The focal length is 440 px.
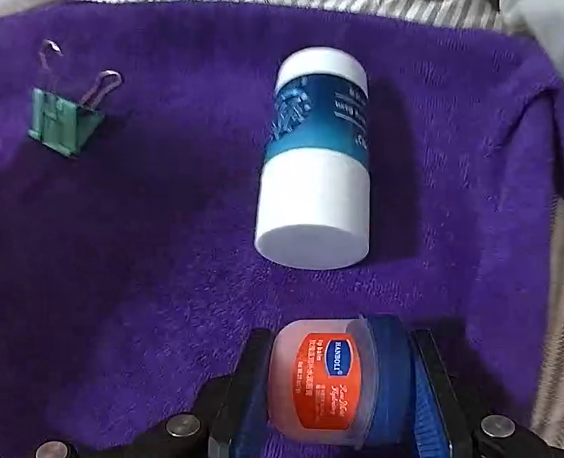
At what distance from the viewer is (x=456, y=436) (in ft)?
0.235

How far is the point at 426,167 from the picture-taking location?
163mm

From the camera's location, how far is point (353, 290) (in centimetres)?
14.8

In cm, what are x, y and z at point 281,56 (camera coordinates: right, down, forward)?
(-0.2, -7.5, 18.3)

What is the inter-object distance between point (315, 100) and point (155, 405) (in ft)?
0.386

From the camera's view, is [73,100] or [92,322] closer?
[92,322]

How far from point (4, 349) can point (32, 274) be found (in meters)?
0.036

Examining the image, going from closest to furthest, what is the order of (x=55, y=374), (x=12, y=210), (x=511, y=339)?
1. (x=511, y=339)
2. (x=55, y=374)
3. (x=12, y=210)

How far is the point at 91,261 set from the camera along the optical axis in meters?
0.171

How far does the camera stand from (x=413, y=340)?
10.7cm

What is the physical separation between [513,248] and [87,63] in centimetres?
23.0

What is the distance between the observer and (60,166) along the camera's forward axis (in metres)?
0.198

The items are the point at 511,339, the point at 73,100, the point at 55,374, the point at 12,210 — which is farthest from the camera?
the point at 73,100

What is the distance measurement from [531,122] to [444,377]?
0.312ft

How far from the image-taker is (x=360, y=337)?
109 mm

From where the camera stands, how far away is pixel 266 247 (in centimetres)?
13.9

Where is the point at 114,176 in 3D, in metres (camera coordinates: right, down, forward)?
(-0.076, -0.023, 0.188)

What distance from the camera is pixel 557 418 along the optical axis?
0.120 metres

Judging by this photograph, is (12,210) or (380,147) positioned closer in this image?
(380,147)

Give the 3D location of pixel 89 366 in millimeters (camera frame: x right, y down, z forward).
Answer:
(-74, 51, 152)

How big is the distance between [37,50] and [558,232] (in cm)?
29.3

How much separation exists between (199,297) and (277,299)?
0.093 ft
